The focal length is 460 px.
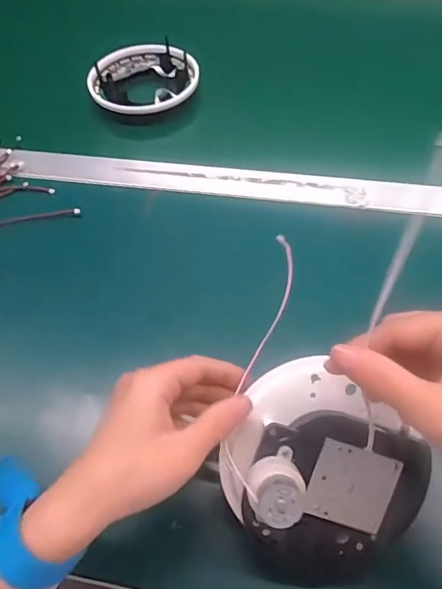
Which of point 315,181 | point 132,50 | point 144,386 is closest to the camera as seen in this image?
point 144,386

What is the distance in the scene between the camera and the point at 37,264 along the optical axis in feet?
1.44

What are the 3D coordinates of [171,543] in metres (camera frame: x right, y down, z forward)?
(-0.033, 0.166, 0.306)

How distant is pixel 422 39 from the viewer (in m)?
1.00

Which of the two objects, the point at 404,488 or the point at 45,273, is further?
the point at 45,273

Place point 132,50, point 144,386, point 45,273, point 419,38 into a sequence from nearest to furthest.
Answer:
point 144,386, point 45,273, point 132,50, point 419,38

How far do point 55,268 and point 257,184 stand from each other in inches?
8.59

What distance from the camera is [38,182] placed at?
0.49 m

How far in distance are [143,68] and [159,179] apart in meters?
0.20

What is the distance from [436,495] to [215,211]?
1.031 feet

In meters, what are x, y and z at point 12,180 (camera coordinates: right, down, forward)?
(-0.223, -0.122, 0.497)

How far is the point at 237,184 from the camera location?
482mm

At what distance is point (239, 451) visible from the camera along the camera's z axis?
279mm

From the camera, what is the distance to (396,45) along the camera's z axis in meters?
1.03

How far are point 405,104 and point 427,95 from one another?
0.159 ft

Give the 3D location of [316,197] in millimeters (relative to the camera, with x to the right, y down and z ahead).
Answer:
(97, -98, 469)

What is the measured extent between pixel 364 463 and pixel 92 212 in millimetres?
342

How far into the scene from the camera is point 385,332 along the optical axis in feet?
0.72

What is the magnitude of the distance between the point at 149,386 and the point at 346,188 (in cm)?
31.8

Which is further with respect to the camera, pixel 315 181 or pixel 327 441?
pixel 315 181

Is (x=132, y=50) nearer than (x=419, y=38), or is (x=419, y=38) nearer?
(x=132, y=50)

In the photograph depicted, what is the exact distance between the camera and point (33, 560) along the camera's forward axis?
0.721ft

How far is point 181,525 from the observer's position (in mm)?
313
